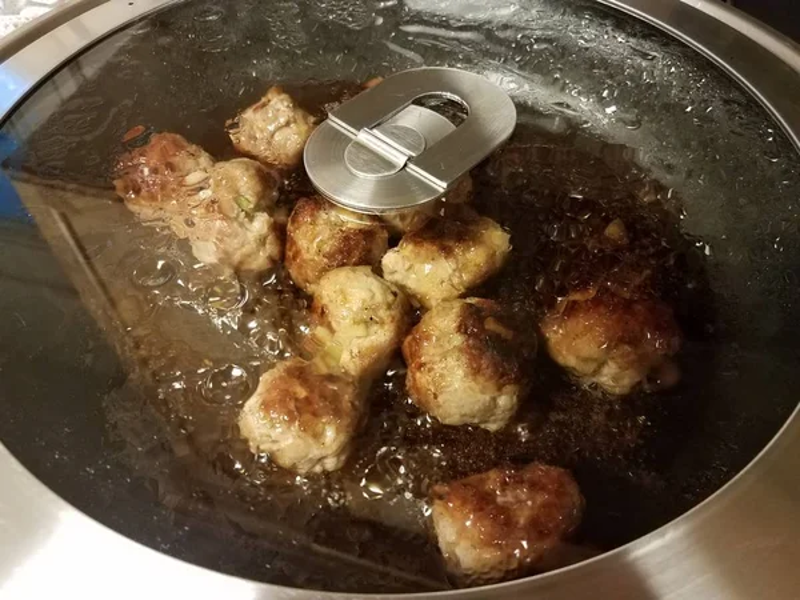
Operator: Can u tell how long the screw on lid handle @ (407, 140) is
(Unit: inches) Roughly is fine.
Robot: 3 in
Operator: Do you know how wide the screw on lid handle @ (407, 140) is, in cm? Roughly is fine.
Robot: 4 cm
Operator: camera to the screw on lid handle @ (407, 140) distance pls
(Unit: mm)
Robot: 341 mm
